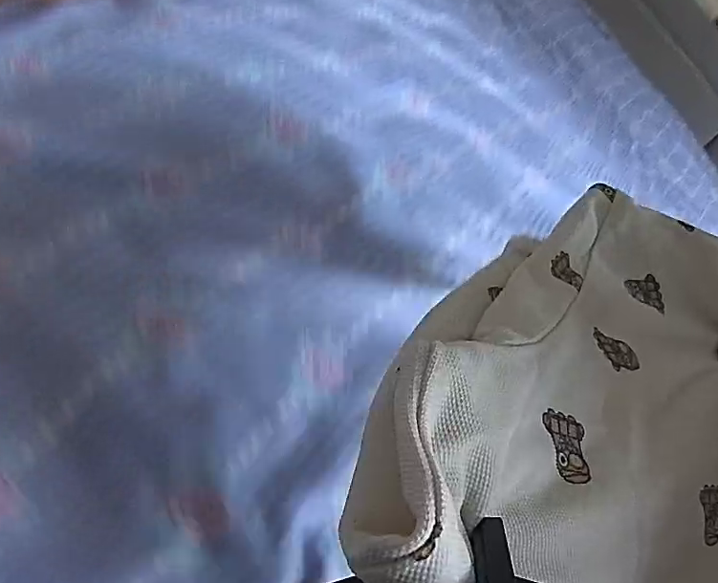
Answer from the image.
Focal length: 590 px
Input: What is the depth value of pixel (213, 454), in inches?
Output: It's roughly 7.1 inches from the lens.
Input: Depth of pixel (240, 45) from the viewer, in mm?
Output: That's 320 millimetres.
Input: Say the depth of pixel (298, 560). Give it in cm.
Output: Approximately 17.7 centimetres.
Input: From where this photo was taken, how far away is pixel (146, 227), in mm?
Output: 214 millimetres or so.
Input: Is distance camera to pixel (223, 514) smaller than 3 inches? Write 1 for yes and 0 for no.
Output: 0
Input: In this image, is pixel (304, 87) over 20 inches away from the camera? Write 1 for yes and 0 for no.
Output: 0
